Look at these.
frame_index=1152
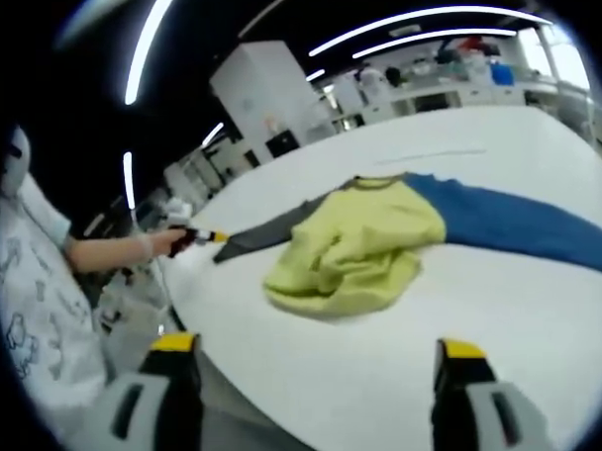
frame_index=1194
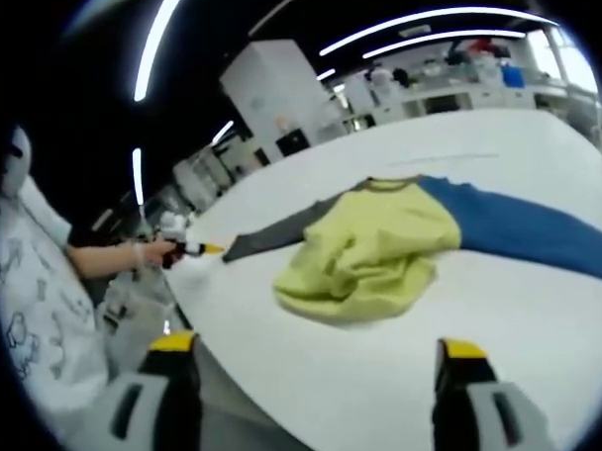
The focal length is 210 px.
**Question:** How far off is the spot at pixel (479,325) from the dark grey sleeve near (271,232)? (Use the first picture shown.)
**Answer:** 0.452 m

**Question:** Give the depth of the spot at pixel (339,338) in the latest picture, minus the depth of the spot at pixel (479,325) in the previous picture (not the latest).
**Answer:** 0.083 m

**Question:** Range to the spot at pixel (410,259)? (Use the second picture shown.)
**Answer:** 0.225 m

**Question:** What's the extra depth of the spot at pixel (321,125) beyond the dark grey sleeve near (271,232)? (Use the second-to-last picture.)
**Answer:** 2.197 m

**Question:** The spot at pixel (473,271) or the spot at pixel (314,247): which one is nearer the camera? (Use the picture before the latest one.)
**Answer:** The spot at pixel (473,271)

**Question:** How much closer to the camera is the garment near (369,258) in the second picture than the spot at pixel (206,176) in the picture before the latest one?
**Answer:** 5.040 m

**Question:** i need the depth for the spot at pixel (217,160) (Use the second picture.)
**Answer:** 5.280 m

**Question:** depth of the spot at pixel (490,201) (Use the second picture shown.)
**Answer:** 0.220 m

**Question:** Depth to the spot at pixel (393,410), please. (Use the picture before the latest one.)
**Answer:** 0.108 m

